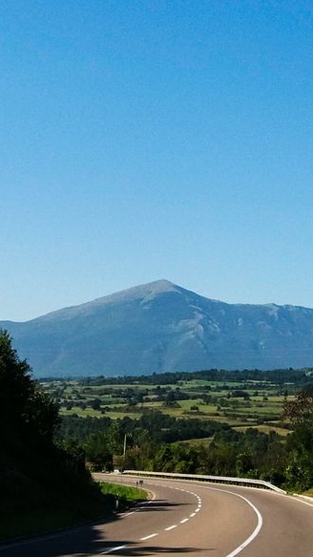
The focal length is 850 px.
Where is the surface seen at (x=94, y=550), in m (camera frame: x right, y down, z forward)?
(-1.48, 6.58, 21.11)

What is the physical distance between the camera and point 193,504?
49.7 m

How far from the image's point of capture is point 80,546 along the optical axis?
22.3 m

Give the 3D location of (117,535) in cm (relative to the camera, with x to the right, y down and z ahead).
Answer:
(-117, 788, 2672)

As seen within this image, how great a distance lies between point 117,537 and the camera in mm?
25881

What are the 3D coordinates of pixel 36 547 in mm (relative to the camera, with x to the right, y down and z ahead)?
(-2986, 6739, 21901)

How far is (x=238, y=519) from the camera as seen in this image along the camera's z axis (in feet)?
117

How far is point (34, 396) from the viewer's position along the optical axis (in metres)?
50.5

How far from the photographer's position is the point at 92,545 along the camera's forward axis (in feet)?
75.2

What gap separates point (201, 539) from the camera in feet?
83.8

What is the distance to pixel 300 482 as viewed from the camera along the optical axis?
8007 cm

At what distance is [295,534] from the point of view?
27588 mm
